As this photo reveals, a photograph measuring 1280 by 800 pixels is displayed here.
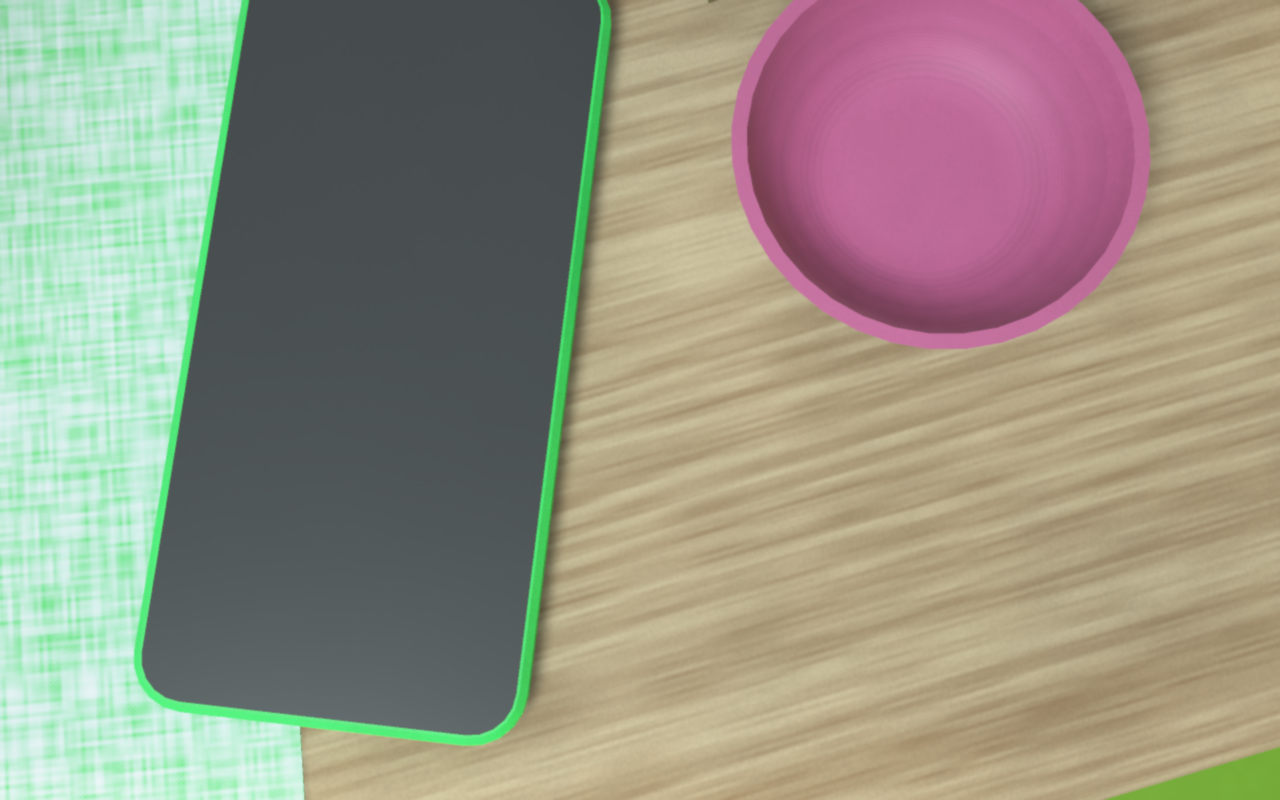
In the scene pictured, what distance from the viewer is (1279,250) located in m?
0.324

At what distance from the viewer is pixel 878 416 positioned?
12.53 inches

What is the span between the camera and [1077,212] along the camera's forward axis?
313 mm

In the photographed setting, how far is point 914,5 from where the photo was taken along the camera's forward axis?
0.318 meters

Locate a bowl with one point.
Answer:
(941, 162)

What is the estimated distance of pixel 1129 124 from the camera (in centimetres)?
30.5

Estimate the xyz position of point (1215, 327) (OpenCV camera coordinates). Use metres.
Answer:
(0.118, -0.015, 0.322)

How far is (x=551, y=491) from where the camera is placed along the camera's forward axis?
1.011 ft

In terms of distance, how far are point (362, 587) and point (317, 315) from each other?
0.055 m

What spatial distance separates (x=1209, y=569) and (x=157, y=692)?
20.7 centimetres

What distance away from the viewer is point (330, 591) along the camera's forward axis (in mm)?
303

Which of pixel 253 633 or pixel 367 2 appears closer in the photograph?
pixel 253 633

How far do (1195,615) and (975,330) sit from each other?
0.074 meters

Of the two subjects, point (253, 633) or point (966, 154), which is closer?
point (253, 633)

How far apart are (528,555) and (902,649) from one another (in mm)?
76

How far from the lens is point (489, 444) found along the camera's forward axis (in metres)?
0.308

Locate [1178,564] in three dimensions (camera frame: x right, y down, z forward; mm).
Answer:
(107, 33, 314)
